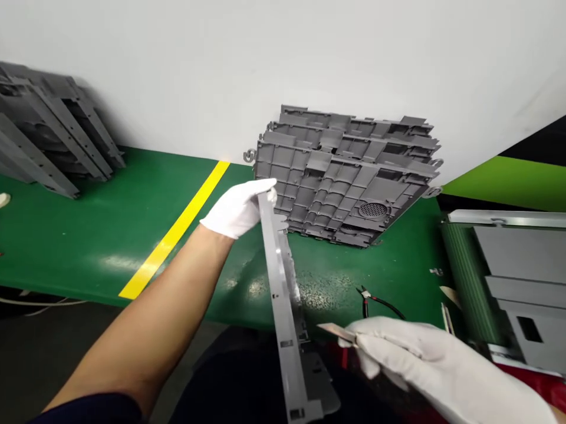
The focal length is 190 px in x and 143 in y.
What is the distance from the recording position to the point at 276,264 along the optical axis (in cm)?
20.9

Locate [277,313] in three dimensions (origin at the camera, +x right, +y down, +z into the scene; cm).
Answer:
(-0.5, 13.1, 18.0)

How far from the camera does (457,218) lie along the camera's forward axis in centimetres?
59.4

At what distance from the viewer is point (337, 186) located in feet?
1.433

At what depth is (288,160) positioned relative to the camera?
45.1 cm

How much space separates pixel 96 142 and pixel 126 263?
548 mm

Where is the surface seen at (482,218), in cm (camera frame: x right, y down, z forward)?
(60.2, 2.5, 55.3)

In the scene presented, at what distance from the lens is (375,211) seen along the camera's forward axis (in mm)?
497

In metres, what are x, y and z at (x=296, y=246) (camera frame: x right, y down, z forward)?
(0.044, 0.152, 0.612)

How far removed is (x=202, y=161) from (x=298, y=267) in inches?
27.59

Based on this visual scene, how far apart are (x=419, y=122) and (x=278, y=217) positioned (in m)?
0.526

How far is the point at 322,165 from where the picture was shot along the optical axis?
1.427 ft

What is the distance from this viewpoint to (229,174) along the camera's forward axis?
779mm

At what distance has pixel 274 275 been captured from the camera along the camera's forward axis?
0.203 m

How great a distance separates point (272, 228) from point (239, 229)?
79 mm

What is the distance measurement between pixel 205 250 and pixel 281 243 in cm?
17.2

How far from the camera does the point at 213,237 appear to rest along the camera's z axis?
0.271m

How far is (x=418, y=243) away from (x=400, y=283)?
22.1 cm
